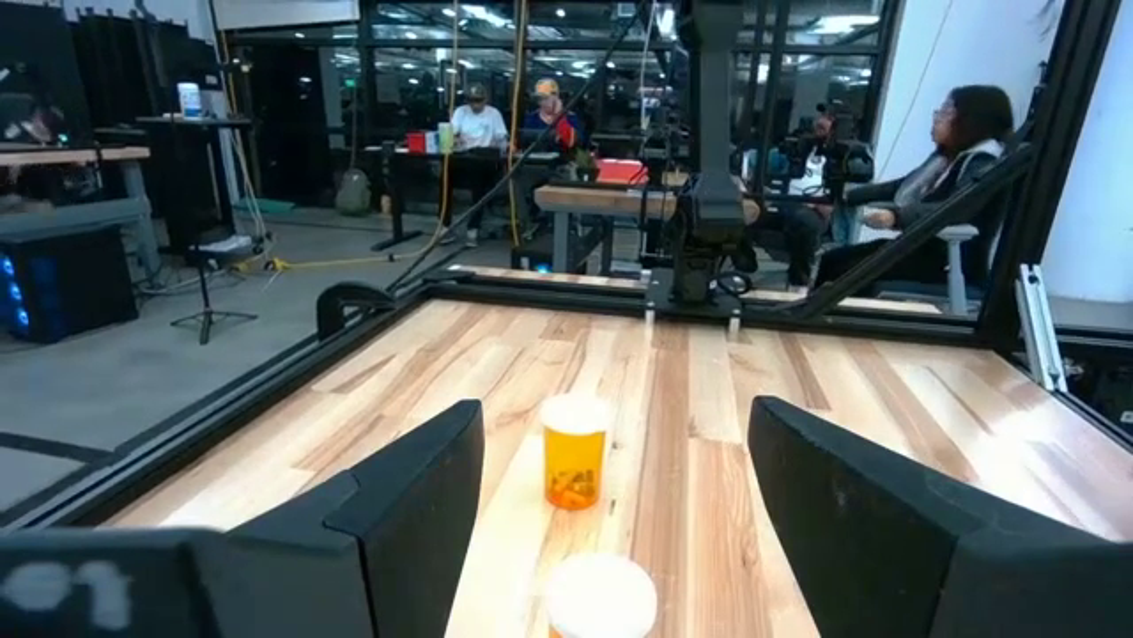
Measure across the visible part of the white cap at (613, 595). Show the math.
Actual size ≈ 4.5 cm
Edges: (544, 595), (655, 595)
Size in the image = 655 − 544 = 111 px
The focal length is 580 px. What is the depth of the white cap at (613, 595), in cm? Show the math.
Distance = focal length × actual size / size in the image = 580 × 4.5 / 111 = 23.5 cm
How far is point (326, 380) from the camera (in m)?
0.553
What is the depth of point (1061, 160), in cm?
61.6
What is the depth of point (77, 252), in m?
2.725
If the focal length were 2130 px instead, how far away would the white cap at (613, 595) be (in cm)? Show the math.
Distance = focal length × actual size / size in the image = 2130 × 4.5 / 111 = 86.4 cm
